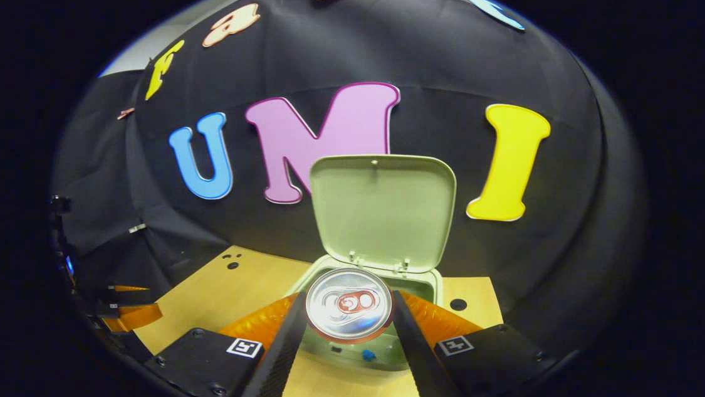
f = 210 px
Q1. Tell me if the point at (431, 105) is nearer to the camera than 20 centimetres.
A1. No

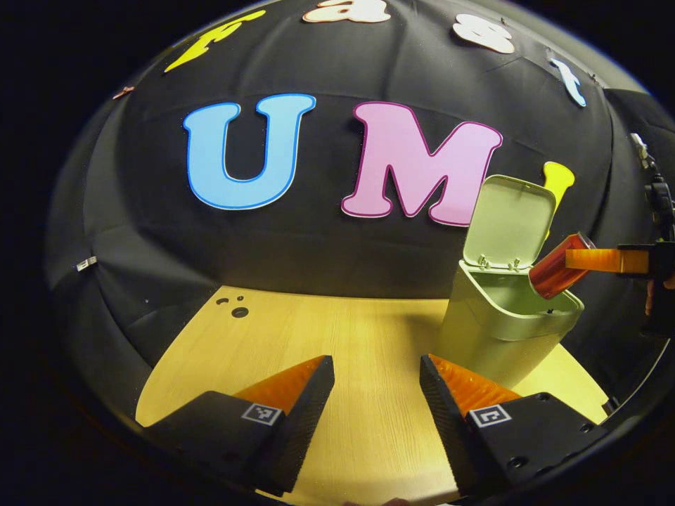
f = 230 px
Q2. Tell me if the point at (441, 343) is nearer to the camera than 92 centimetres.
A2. Yes

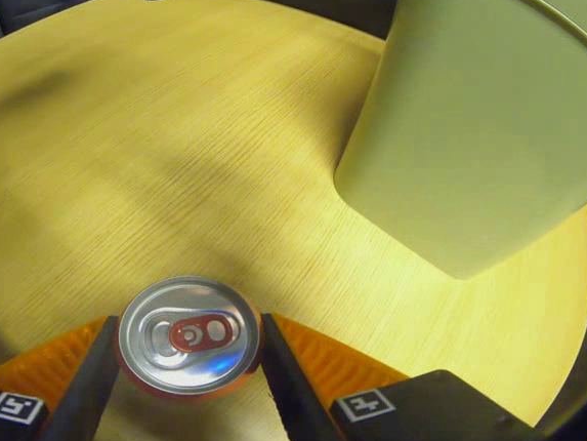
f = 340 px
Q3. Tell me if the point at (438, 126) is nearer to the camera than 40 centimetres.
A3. Yes

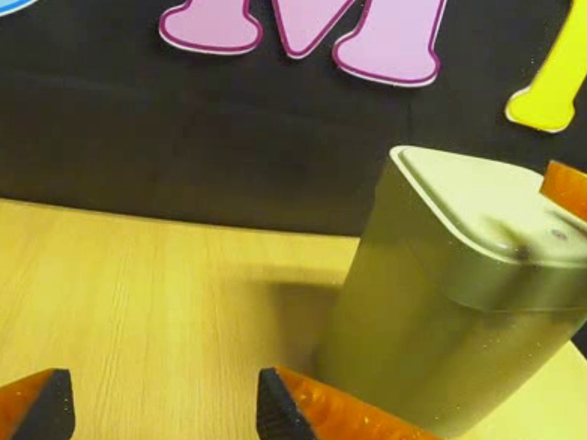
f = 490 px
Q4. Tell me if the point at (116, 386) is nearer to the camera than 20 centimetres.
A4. No

